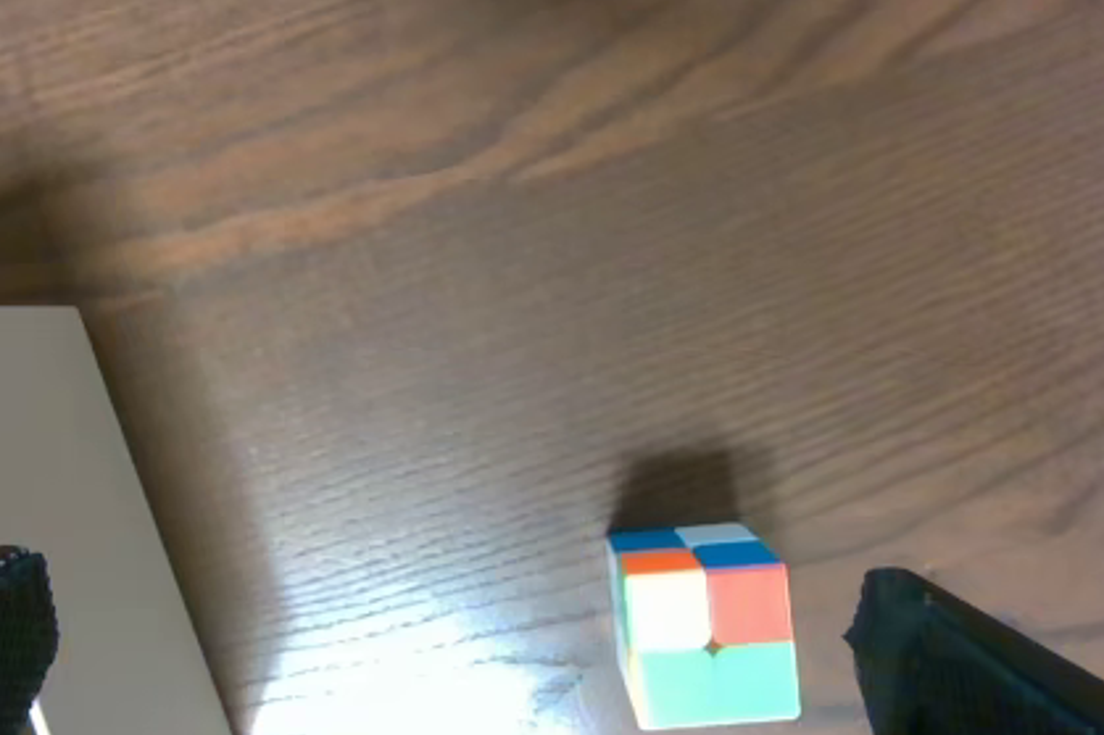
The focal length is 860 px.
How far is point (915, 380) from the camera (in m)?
0.309
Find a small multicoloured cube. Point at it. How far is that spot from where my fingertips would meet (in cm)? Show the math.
Where the fingertips would meet: pixel (443, 626), depth: about 9.5 cm
Small multicoloured cube: pixel (702, 607), depth: about 26.4 cm
Ahead = object depth - fingertip depth = 26.4 - 9.5 = 16.9 cm
Right of the fingertips: about 8.0 cm
Down from the fingertips: about 5.7 cm
Total distance = sqrt(ahead^2 + right^2 + down^2) = sqrt(16.9^2 + 8.0^2 + 5.7^2) = 19.5 cm
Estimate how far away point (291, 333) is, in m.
0.324
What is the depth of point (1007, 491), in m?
0.307
